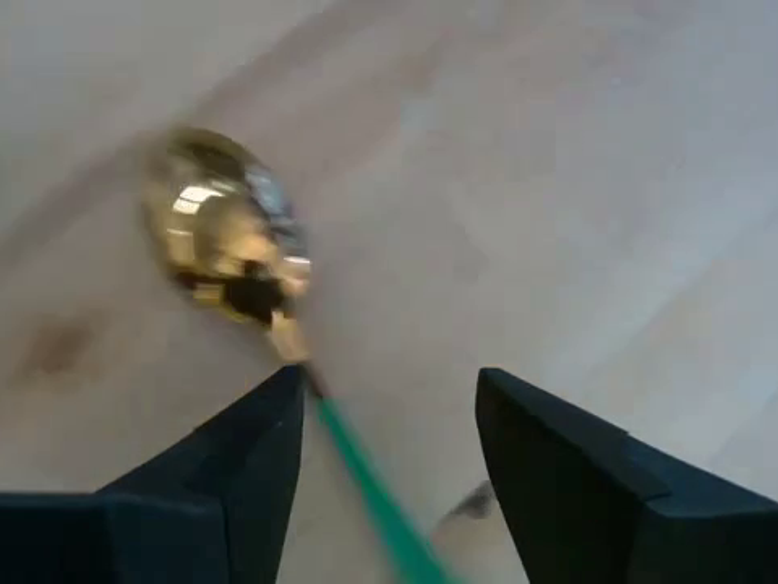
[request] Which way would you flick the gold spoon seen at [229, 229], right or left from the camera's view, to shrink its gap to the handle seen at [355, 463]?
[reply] right
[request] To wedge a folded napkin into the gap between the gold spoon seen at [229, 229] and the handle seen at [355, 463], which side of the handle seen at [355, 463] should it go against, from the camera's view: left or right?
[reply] left
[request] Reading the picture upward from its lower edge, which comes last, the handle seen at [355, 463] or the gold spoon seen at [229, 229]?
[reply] the gold spoon
